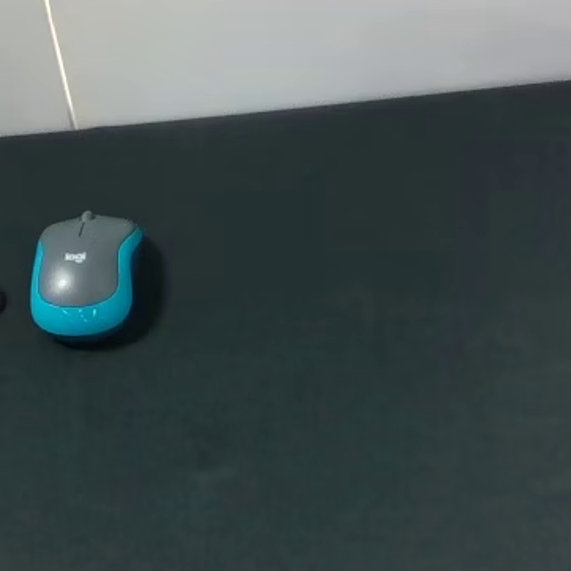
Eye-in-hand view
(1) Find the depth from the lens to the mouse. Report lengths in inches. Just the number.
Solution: 19.7
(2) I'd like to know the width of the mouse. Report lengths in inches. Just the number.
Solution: 2.2
